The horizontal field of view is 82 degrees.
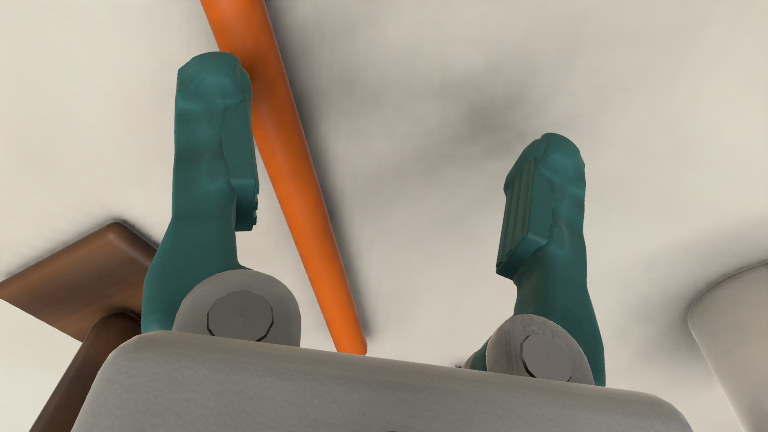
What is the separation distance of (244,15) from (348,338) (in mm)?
150

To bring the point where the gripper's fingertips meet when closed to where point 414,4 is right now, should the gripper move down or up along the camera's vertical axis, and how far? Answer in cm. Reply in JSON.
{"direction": "up", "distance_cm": 3.5}

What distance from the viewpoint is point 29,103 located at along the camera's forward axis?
14.8cm

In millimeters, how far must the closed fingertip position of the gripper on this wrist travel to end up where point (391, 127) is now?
30

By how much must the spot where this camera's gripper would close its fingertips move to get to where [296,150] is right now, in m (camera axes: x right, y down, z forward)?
(-0.030, 0.003, 0.021)

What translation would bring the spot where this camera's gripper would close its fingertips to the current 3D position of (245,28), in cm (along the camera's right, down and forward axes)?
(-3.8, -2.4, -0.6)

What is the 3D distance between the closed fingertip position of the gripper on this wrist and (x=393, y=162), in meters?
0.039

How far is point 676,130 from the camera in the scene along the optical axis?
0.482ft

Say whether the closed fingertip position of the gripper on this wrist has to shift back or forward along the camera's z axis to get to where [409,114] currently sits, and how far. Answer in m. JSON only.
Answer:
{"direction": "forward", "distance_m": 0.026}

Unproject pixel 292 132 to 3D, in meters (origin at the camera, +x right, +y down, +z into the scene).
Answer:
(-0.029, -0.026, 0.138)

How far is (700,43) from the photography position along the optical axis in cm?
12.8

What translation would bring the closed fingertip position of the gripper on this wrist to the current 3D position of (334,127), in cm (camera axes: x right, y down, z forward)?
(-1.9, -0.6, 3.0)

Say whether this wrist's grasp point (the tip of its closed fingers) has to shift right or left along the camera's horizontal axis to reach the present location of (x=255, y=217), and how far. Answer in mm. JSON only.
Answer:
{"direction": "left", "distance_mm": 29}

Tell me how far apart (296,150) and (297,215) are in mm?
26

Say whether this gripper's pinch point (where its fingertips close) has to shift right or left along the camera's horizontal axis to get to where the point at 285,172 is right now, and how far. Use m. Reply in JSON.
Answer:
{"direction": "left", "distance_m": 0.034}

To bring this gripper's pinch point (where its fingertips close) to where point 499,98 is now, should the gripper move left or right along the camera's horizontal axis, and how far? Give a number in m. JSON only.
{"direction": "right", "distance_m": 0.035}

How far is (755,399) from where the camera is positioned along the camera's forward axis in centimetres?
16.9

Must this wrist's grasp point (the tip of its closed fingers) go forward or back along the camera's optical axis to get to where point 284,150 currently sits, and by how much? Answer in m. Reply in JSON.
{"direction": "forward", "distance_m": 0.019}

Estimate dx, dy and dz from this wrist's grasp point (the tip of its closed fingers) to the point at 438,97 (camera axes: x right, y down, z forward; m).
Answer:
(0.016, -0.014, 0.021)
